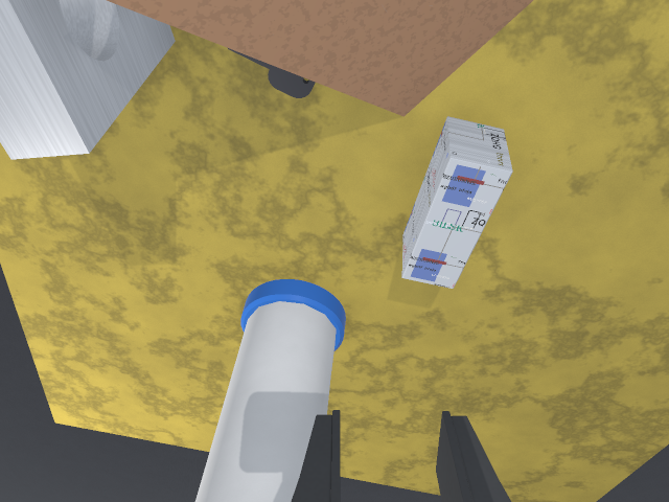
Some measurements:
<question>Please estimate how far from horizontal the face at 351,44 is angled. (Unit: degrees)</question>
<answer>34°</answer>
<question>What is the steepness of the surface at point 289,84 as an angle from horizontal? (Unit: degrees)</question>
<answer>0°</answer>
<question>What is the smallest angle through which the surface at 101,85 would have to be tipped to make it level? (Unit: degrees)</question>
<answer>90°</answer>
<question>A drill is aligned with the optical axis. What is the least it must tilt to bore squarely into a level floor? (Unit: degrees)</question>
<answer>44°</answer>
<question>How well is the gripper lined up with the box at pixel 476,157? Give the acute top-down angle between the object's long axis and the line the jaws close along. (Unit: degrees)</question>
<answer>79°</answer>
